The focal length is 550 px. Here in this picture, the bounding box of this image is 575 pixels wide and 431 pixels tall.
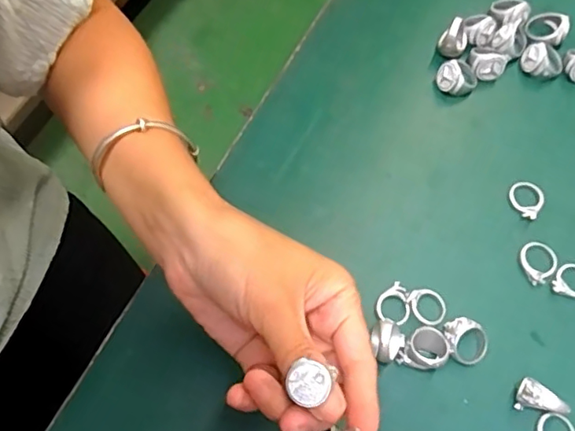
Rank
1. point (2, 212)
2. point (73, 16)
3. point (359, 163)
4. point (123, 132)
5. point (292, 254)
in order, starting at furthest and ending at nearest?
point (2, 212) > point (359, 163) > point (73, 16) > point (123, 132) > point (292, 254)

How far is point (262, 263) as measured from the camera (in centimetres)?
23.8

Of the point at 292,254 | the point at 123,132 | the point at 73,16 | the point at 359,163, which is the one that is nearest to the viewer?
the point at 292,254

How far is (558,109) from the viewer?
40.5cm

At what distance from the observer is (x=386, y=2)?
43.7 centimetres

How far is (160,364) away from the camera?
315mm

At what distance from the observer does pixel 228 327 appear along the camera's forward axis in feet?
0.86

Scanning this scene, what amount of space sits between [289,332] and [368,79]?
0.24 meters

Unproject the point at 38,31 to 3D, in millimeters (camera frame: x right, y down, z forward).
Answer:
(-144, -106, 318)

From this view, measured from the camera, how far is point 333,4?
43.0cm

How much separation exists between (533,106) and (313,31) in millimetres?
168

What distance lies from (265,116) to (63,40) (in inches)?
5.37

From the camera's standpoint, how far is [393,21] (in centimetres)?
43.2

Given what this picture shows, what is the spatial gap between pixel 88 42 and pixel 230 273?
193 millimetres

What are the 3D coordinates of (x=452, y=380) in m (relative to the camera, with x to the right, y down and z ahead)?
(0.097, 0.097, 0.324)

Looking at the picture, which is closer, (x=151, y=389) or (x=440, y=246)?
(x=151, y=389)

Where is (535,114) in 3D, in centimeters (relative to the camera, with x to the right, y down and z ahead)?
(17.6, -7.1, 40.4)

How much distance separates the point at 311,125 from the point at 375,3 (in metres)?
0.12

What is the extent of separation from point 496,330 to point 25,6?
12.91 inches

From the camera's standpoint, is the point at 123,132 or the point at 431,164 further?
the point at 431,164

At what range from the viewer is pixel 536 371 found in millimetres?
328

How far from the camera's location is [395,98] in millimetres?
402

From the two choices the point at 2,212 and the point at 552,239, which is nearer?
the point at 552,239
